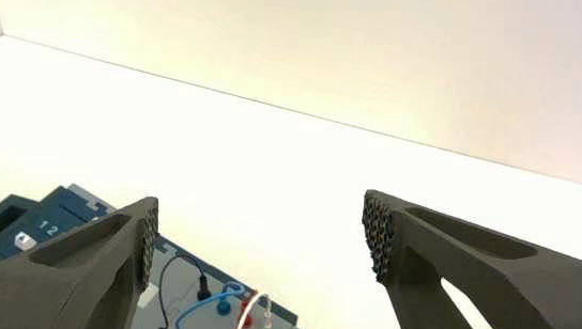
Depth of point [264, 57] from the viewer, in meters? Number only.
0.721
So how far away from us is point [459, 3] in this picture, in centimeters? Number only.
58.2
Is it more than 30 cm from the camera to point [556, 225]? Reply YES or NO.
YES
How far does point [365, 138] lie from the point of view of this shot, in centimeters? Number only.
73.7
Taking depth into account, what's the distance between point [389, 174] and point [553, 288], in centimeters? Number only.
62.7
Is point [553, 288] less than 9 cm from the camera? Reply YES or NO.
YES
